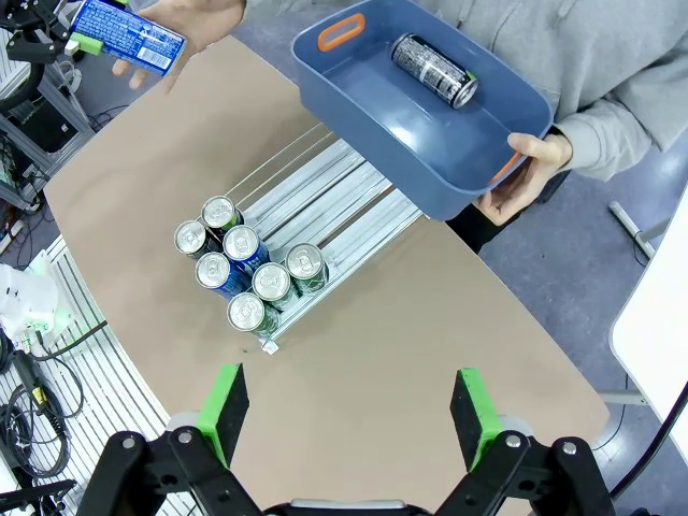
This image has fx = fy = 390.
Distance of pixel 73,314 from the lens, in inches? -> 30.5 in
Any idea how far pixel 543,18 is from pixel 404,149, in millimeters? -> 278 mm
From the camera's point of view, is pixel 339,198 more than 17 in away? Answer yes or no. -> Yes
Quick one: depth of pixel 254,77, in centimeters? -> 76.2 cm
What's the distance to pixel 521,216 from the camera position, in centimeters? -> 165.9 cm
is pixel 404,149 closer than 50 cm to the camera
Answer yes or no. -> Yes
